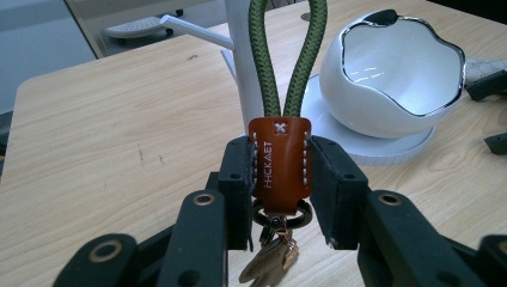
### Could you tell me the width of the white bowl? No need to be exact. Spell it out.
twelve centimetres

